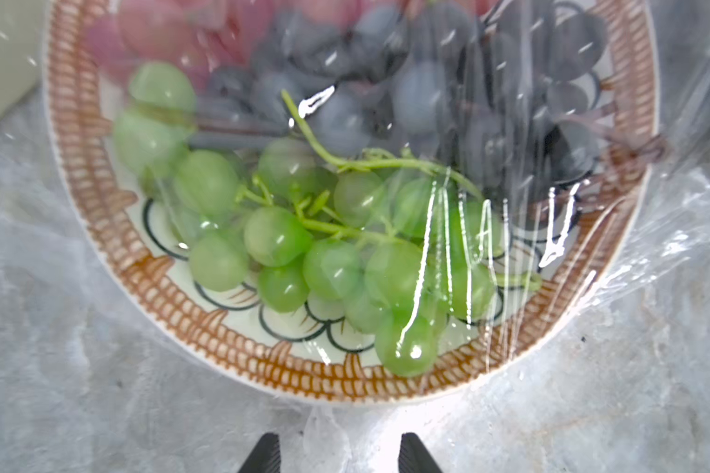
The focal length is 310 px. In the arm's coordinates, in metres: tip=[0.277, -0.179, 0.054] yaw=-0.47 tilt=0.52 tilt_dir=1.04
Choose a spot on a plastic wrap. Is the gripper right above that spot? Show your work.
Plastic wrap: at (673, 225)
Where the gripper would land: (337, 396)
Gap right in the picture ≈ 0.155 m
Gap up in the picture ≈ 0.070 m
Picture right, in the arm's axes = (cos(yaw), sin(yaw)) = (cos(-0.47), sin(-0.47)) = (0.892, -0.453)
Picture up, in the arm's axes = (-sin(yaw), cos(yaw)) = (0.453, 0.892)
Move = gap right * picture right + gap up * picture up = 0.155 * (0.892, -0.453) + 0.070 * (0.453, 0.892) = (0.170, -0.008) m
Goal = tip + move = (0.277, -0.179) + (0.170, -0.008) = (0.447, -0.187) m
Distance to move = sqrt(0.170^2 + (-0.008)^2) = 0.170 m
Lined up (within 0.02 m)? 0.170 >= 0.02, so no
